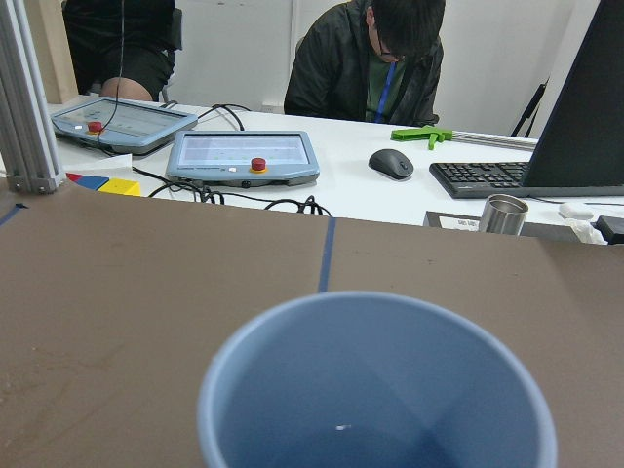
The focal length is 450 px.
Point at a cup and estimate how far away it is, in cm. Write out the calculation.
Position in the image: (503, 214)
Edge pixels: (484, 210), (523, 222)
Size in the image = sqrt((523 - 484)^2 + (222 - 210)^2) = 41 px
True size ≈ 5.3 cm
Depth = focal length * true size / size in the image = 450 * 5.3 / 41 = 58.2 cm
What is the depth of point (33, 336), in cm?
39.9
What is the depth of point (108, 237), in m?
0.53
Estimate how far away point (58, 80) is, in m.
1.16
